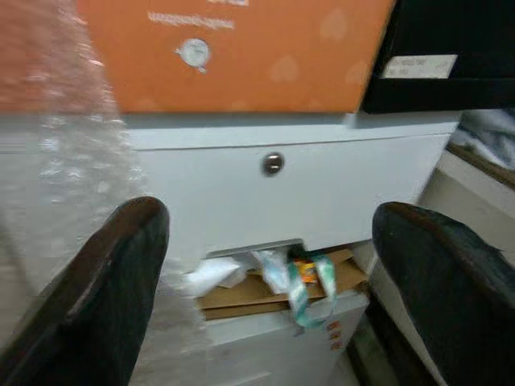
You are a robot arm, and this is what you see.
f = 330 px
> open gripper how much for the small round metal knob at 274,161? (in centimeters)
1.9 centimeters
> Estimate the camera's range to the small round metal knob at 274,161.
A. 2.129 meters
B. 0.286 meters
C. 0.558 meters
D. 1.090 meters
B.
